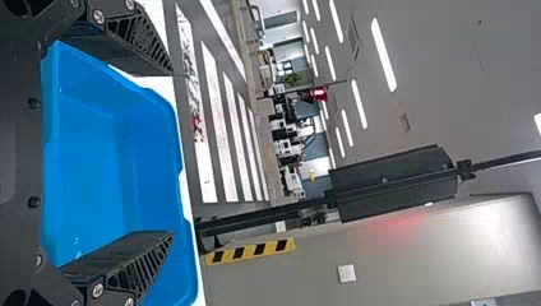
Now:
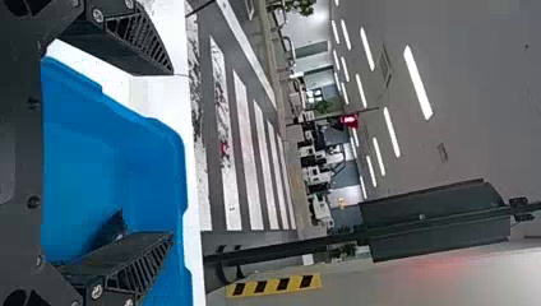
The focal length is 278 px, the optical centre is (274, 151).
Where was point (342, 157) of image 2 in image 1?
[312, 130]
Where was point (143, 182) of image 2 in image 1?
[141, 148]
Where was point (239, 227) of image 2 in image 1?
[214, 199]
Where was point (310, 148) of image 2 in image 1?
[281, 121]
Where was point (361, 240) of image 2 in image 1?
[331, 203]
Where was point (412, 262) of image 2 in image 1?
[376, 222]
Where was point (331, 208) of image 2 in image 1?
[302, 180]
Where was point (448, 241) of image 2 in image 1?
[406, 200]
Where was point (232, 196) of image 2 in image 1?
[207, 170]
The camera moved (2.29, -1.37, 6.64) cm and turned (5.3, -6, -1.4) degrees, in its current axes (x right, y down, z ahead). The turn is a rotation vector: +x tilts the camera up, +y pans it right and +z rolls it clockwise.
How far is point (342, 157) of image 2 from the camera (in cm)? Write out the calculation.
Same point in image 1: (312, 130)
Lens distortion: small
Without the rotation = (312, 130) rotated by (-5.3, 6, 1.4) degrees = (342, 157)
Shift in x = 342 − 342 = 0 px, too small to triangulate
Depth ≈ 847.8 cm
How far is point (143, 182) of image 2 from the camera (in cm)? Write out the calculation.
Same point in image 1: (141, 148)
Lens distortion: small
Without the rotation = (141, 148) rotated by (-5.3, 6, 1.4) degrees = (175, 171)
Shift in x = 175 − 143 = 32 px
Pixels from centre = 175 − 274 = -99 px
Depth = (focal length × move right − pixels from centre × move ahead) / shift = (278 × 2.29 − (-99) × 6.64) / 32 = (636.62 − (-657.36)) / 32 = 1293.98 / 32 = 40.4 cm
